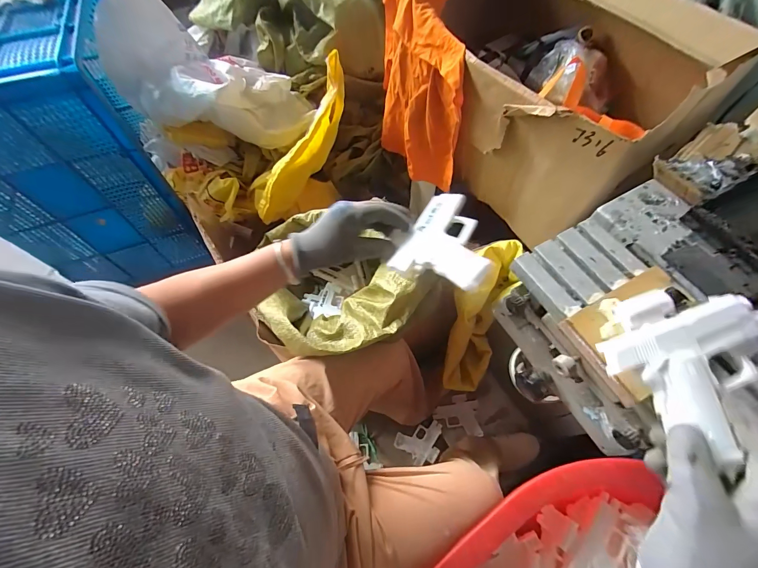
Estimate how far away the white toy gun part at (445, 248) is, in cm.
40.6
